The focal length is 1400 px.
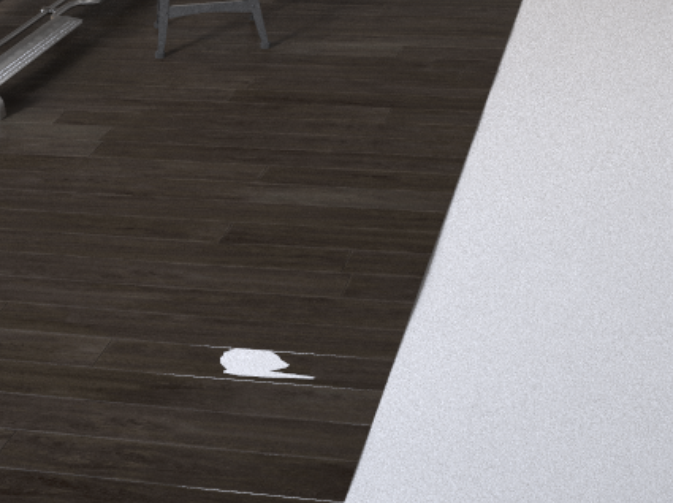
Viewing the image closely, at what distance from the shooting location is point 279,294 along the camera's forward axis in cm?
297

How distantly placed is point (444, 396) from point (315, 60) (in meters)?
1.93

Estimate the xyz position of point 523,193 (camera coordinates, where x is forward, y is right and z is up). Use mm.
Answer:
(3372, 448, 139)

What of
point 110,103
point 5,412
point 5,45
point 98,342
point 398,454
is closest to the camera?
point 398,454

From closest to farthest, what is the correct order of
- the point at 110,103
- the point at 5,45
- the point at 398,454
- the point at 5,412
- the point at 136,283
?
the point at 398,454 → the point at 5,412 → the point at 136,283 → the point at 110,103 → the point at 5,45

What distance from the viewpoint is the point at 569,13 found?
15.3ft

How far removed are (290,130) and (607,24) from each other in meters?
1.31

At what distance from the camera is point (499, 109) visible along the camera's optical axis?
3.88 m

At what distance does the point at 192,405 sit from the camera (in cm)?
262

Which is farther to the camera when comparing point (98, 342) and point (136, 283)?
point (136, 283)

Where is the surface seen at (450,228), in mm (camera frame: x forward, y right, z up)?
(3221, 260, 54)

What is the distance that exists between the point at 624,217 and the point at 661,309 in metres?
0.43

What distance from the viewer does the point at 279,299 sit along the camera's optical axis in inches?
116

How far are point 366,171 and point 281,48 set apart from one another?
106 cm

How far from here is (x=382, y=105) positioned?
395cm

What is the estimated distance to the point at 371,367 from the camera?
8.87ft

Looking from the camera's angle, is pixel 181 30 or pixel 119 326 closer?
pixel 119 326

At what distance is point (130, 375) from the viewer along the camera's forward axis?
2.72 m

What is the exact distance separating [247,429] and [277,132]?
1.41 meters

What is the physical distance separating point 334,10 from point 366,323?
218cm

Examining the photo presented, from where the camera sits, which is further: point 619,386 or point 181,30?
point 181,30

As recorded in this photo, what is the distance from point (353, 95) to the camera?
4.03m

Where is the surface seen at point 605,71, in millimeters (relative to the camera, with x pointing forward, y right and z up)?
(4113, 797, 529)
